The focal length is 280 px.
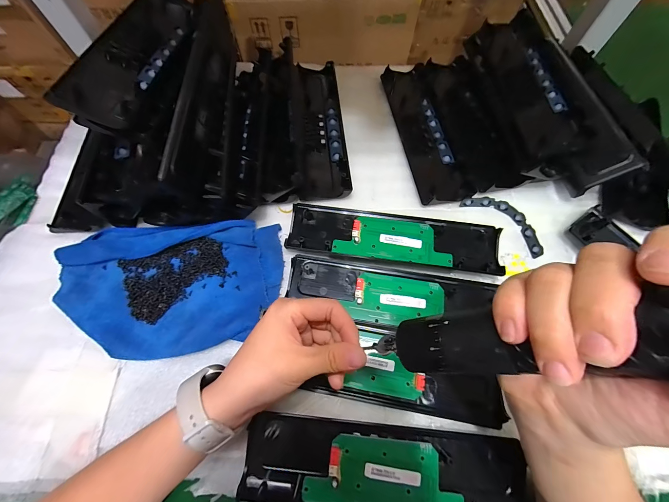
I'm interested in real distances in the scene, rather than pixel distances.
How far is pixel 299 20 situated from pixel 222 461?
1.04m

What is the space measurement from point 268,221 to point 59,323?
249 mm

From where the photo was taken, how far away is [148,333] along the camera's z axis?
30.2 centimetres

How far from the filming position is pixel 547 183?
38.0 cm

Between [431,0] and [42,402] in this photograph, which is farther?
[431,0]

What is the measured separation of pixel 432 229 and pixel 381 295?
0.10m

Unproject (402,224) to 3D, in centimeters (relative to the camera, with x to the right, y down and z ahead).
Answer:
(8.3, -3.1, 34.6)

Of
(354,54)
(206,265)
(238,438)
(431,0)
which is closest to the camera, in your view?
(238,438)

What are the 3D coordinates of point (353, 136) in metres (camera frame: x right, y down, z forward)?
(0.026, -0.161, 0.402)

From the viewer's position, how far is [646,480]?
0.26 meters

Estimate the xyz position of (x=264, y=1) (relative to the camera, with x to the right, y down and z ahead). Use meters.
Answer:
(-0.191, -0.682, 0.779)

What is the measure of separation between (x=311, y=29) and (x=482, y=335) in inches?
39.89

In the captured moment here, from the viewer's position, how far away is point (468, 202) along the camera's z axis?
0.36m

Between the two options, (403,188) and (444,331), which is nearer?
(444,331)

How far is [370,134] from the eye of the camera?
1.347ft

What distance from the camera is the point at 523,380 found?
0.500 ft

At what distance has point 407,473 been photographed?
0.826ft

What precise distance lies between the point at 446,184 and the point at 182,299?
13.79 inches

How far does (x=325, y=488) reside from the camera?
0.25 m

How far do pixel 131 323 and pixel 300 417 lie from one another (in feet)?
0.67

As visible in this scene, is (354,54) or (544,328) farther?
(354,54)

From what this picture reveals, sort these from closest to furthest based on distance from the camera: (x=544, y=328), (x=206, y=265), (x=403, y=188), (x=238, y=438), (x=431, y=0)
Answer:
(x=544, y=328) → (x=238, y=438) → (x=206, y=265) → (x=403, y=188) → (x=431, y=0)

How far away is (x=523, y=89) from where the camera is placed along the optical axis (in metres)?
0.39
